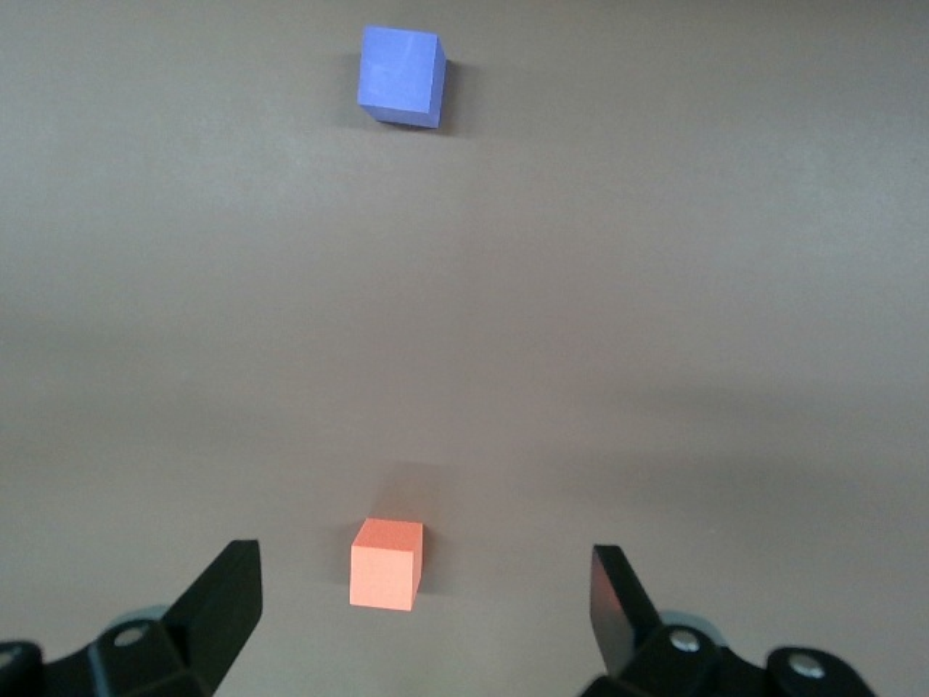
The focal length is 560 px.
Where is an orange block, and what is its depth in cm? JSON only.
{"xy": [388, 545], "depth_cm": 54.2}
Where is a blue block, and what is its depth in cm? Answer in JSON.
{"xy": [401, 80], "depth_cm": 44.7}
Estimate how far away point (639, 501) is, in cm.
56.5
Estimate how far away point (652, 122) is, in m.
0.498
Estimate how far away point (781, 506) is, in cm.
55.6
